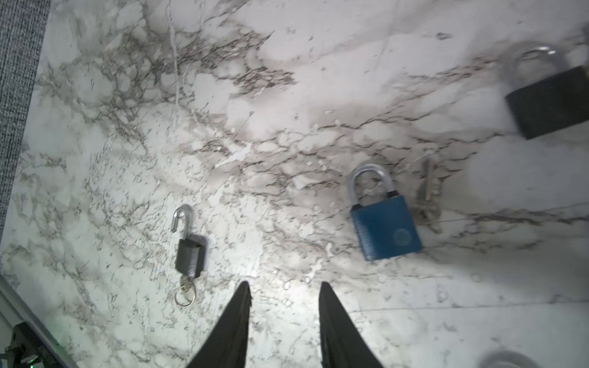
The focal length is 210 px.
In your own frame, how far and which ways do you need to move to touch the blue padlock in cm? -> Right by 6.8 centimeters, up by 0.0 centimeters, forward by 5.0 centimeters.
